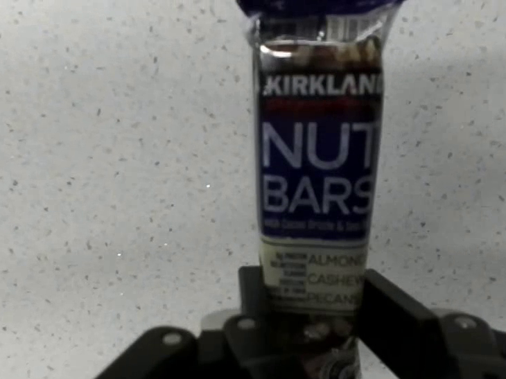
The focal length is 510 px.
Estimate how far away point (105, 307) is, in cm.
30.4
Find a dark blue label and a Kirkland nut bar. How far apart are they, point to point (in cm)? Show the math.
Dark blue label: pixel (321, 123), depth ≈ 12.3 cm
Kirkland nut bar: pixel (317, 39), depth ≈ 11.8 cm
Gap in the image plane ≈ 1.8 cm
Depth gap = 12.3 - 11.8 = 0.5 cm
Straight-line distance = √(gap in the image plane² + depth gap²) = √(1.8² + 0.5²) = 1.9 cm
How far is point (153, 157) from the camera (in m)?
0.27
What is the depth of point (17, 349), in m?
0.32
